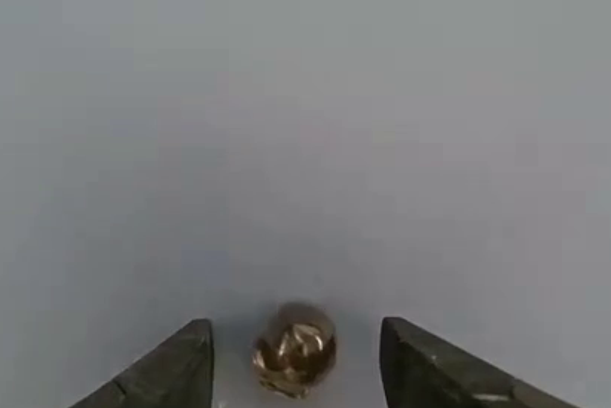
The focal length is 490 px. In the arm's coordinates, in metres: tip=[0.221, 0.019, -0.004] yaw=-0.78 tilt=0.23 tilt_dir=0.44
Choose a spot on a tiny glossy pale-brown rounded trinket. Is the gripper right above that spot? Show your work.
Tiny glossy pale-brown rounded trinket: pixel (293, 358)
Going straight down, the gripper lands at: (297, 346)
Gap right in the picture ≈ -0.002 m
Gap up in the picture ≈ -0.001 m
Picture right, in the arm's axes = (cos(yaw), sin(yaw)) = (cos(-0.78), sin(-0.78)) = (0.711, -0.703)
Picture up, in the arm's axes = (-sin(yaw), cos(yaw)) = (0.703, 0.711)
Move = gap right × picture right + gap up × picture up = -0.002 × (0.711, -0.703) + (-0.001) × (0.703, 0.711) = (-0.002, 0.001) m
Goal = tip + move = (0.221, 0.019) + (-0.002, 0.001) = (0.219, 0.020) m
Distance to move = √((-0.002)² + 0.001²) = 0.002 m
Lined up (within 0.02 m)? 0.002 < 0.02, so yes
